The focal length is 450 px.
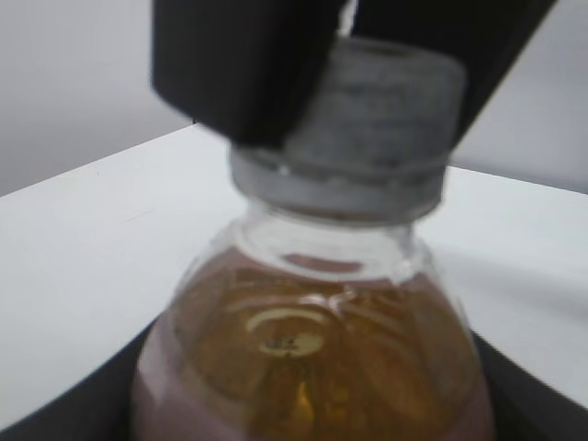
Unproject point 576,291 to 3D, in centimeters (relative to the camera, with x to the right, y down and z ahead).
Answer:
(22.3, 6.8, 35.9)

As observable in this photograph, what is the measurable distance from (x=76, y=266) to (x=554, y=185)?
54.0 cm

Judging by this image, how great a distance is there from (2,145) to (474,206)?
1.819ft

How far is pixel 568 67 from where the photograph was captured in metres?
0.511

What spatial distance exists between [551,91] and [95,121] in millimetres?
593

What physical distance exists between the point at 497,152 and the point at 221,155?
0.352 metres

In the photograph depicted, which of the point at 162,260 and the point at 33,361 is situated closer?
the point at 33,361

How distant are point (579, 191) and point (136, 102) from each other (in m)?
0.622

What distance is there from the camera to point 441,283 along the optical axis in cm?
35.8

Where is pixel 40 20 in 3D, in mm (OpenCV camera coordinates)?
(-304, -222, 548)

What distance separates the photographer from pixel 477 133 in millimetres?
582

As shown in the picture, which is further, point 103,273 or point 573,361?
point 103,273

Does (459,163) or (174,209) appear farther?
(459,163)

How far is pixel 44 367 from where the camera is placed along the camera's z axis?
0.258m

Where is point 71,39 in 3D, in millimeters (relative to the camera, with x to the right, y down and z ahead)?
(-286, -213, 586)

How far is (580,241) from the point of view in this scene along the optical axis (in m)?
0.433

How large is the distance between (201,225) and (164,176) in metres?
0.121

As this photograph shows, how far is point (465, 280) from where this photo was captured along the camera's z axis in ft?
1.187

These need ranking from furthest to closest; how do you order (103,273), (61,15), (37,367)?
1. (61,15)
2. (103,273)
3. (37,367)

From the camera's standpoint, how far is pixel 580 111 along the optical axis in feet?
1.714

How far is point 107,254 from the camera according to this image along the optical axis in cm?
36.4

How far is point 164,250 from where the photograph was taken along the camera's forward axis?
374 millimetres

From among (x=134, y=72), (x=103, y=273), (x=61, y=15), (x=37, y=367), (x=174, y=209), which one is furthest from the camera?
(x=134, y=72)
